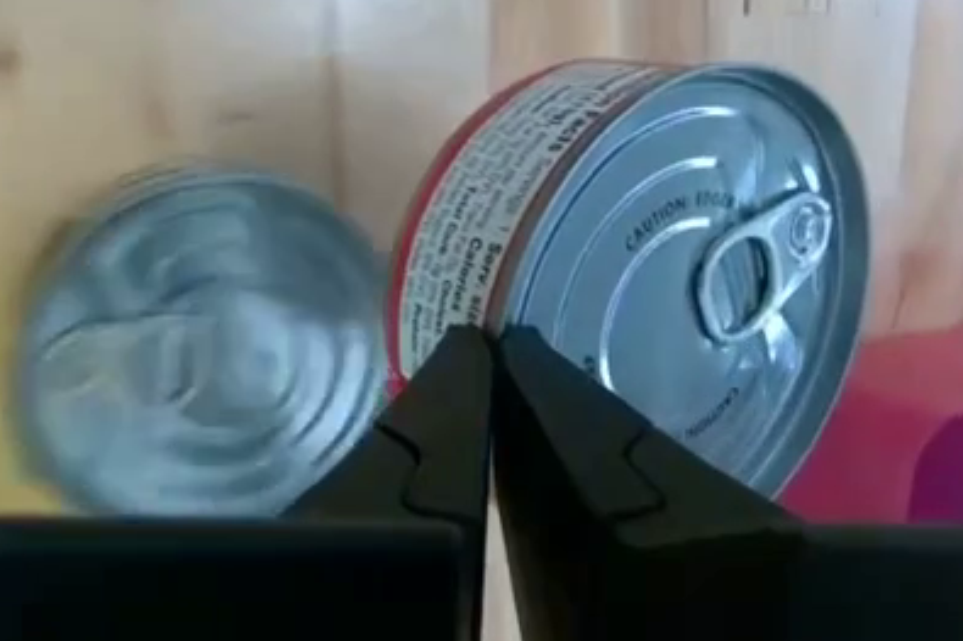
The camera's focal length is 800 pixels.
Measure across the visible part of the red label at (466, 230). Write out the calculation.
True span ≈ 5.5 cm
Opposite edges: (388, 339), (588, 62)
Apparent span = √((588 − 388)² + (339 − 62)²) = 342 px
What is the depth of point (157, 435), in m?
0.17
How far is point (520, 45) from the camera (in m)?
0.22
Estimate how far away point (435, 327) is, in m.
0.12
